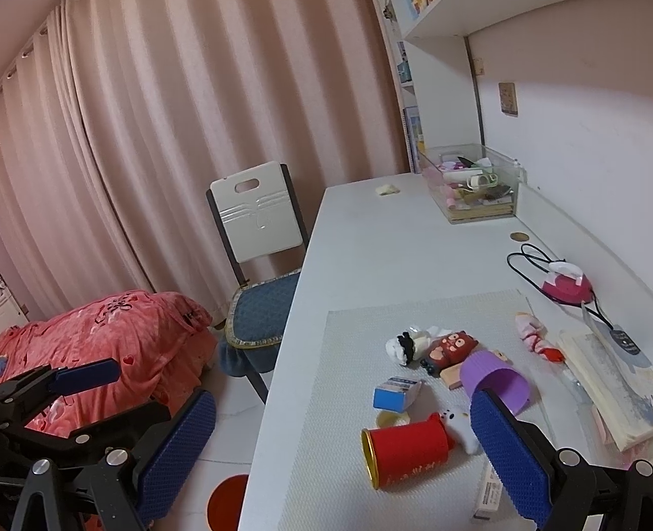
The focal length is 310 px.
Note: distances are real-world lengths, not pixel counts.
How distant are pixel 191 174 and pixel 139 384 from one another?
1011 mm

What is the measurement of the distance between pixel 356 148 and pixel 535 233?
90.0 centimetres

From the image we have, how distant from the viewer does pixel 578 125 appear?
37.9cm

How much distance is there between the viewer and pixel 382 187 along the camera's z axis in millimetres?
1074

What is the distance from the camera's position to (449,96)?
0.831m

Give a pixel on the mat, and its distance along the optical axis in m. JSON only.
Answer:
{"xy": [335, 492], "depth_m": 0.276}

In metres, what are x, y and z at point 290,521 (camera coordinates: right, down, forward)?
(-0.043, 0.274, 0.253)

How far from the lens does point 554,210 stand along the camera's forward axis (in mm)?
515

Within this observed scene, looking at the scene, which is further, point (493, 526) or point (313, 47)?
point (313, 47)

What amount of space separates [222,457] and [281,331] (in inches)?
24.72

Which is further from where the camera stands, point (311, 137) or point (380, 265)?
point (311, 137)

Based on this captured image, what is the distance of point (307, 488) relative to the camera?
0.943 ft

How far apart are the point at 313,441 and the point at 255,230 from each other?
3.534ft

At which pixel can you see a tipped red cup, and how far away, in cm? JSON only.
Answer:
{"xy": [407, 454], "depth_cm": 24.8}

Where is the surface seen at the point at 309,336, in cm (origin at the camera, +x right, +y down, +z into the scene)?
(-2.9, 12.0, 52.6)

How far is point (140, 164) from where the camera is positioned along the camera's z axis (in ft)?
4.536

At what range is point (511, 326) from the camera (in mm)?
417

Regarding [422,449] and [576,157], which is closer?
[422,449]

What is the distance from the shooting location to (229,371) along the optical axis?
1.074m
